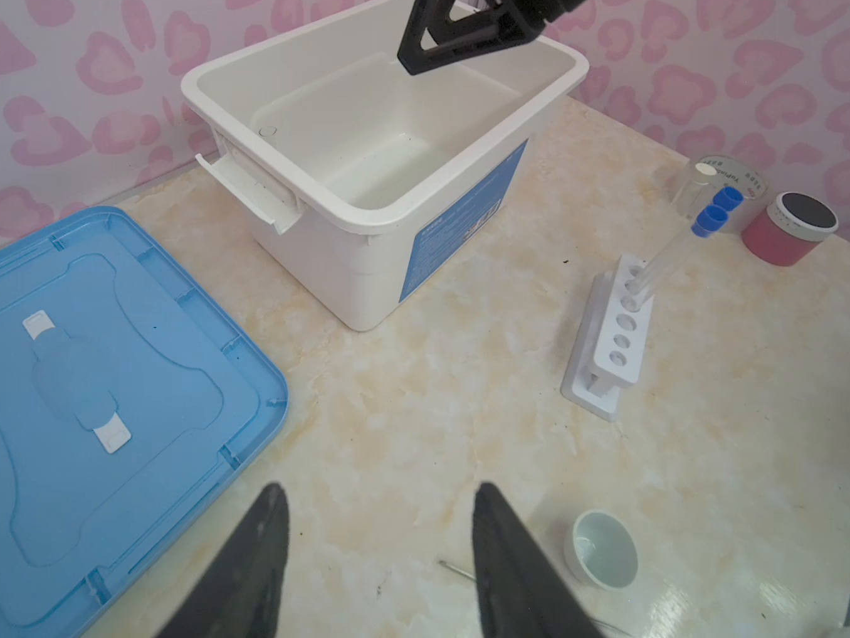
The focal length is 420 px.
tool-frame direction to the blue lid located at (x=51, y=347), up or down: down
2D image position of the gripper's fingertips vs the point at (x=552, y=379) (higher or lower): lower
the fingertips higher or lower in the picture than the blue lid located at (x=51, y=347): lower
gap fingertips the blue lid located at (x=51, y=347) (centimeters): 40.8
